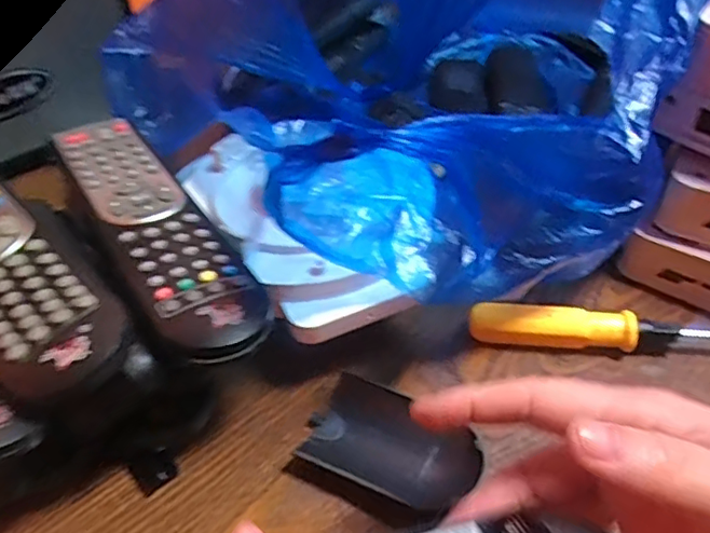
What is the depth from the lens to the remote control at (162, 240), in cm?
30.6
